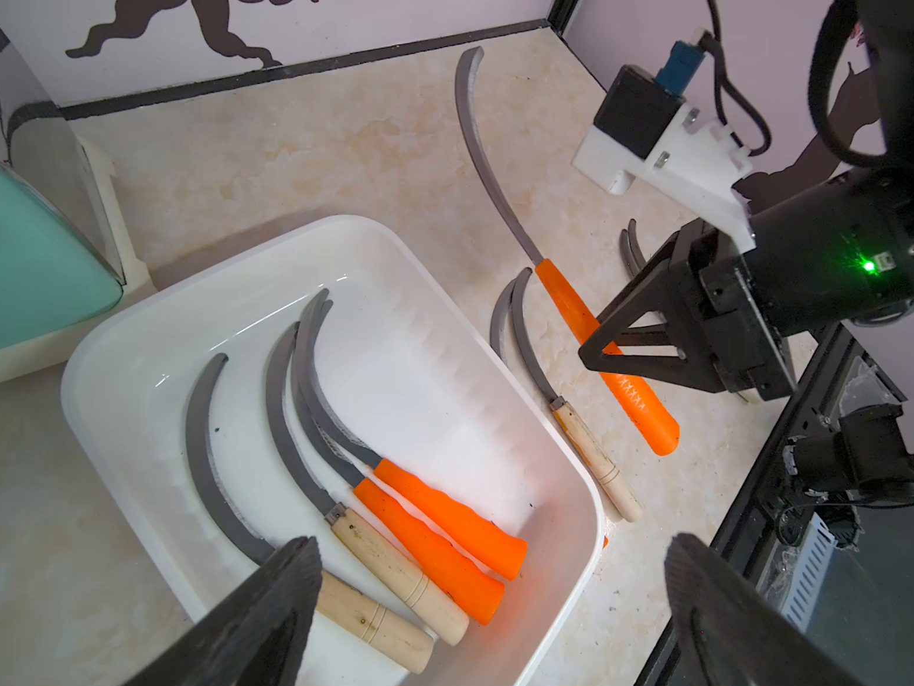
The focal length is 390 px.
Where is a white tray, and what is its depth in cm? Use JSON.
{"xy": [420, 387], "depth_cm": 38.0}
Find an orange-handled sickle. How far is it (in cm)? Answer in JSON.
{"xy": [646, 411], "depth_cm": 24.9}
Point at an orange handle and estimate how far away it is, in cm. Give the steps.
Location: (470, 587)
Edges: (363, 503), (496, 607)
Size in the image = sqrt((496 - 363)^2 + (607 - 503)^2) = 169 px
True size ≈ 13.0 cm
Distance from the camera = focal length * true size / size in the image = 390 * 13.0 / 169 = 30.0 cm
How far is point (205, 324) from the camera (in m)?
0.321
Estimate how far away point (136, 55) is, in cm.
39.7
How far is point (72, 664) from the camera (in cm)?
24.2
